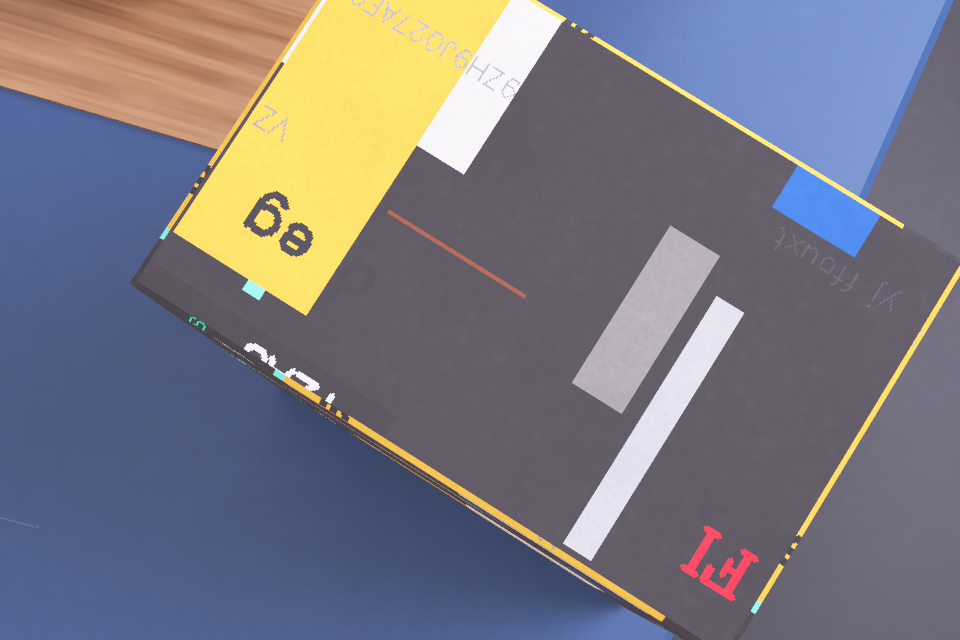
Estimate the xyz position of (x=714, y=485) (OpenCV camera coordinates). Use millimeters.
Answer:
(31, 22, 228)

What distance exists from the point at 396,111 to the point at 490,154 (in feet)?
0.046

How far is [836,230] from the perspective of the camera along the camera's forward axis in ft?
0.762

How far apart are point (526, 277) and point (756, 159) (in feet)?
0.113

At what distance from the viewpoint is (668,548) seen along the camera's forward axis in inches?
8.95

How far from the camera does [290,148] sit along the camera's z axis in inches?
9.21

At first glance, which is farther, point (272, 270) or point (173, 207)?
point (173, 207)

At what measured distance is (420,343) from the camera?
231 mm

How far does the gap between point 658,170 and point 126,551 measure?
0.670ft

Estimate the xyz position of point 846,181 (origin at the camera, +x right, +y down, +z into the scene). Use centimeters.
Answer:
(8.4, -3.2, 40.4)

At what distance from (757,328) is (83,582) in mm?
213

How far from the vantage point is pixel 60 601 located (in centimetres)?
39.3

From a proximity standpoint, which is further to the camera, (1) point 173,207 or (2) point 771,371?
(1) point 173,207

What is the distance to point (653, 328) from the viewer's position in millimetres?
231

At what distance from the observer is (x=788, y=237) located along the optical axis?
0.232 m

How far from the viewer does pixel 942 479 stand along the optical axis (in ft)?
3.962

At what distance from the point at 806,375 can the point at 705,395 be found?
0.014 meters

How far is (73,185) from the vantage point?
0.404 meters

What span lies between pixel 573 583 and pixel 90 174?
14.5cm

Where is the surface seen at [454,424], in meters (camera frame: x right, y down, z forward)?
(-0.003, 0.014, 0.229)

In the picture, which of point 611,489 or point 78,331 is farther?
point 78,331
